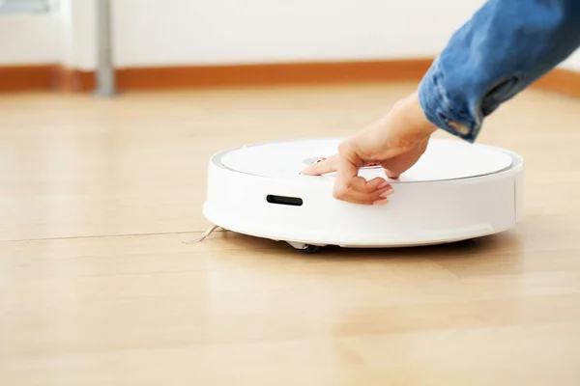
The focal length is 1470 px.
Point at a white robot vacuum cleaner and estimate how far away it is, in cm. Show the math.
Pixel: (325, 220)
Edges: (209, 197), (519, 197)
Size in the image = 519 − 209 = 310 px
Actual size ≈ 34.5 cm
Depth = focal length × actual size ÷ size in the image = 1470 × 34.5 ÷ 310 = 163.6 cm
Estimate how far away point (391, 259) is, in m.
1.626
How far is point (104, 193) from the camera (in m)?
1.973
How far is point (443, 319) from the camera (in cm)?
142.3
